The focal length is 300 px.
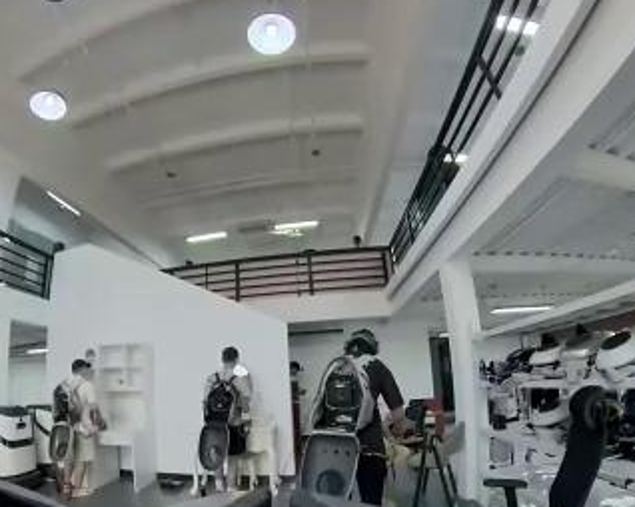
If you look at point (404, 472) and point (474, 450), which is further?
point (404, 472)

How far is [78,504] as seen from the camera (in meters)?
1.858

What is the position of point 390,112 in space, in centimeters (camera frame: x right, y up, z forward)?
(111.2, 217.5, 472.0)

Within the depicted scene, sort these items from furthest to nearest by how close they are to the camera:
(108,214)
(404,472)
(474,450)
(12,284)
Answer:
1. (108,214)
2. (12,284)
3. (404,472)
4. (474,450)

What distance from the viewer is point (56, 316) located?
373.9 cm

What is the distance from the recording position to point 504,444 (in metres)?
2.471

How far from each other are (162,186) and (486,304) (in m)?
7.295

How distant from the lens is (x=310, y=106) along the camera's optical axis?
19.004 feet

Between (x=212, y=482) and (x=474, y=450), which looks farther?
(x=212, y=482)

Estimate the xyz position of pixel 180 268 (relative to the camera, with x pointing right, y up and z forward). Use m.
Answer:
(-2.682, -0.203, 5.696)

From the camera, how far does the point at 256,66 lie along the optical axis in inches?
190.85

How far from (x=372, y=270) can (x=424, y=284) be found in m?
1.960

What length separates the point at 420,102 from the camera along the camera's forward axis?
17.229 ft

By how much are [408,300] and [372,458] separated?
3192 millimetres

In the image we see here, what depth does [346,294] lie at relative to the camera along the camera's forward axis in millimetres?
5360

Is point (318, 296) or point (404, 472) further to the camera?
point (318, 296)

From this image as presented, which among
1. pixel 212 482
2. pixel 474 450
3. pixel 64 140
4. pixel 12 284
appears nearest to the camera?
pixel 474 450

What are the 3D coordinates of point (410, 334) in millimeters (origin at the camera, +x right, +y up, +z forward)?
(1899, -1554, 5898)

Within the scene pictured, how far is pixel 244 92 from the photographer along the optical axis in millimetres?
5333

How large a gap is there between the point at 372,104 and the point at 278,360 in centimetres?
463.9

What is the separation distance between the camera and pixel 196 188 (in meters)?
7.223

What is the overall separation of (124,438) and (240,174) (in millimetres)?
5898

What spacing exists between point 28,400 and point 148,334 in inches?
207.44
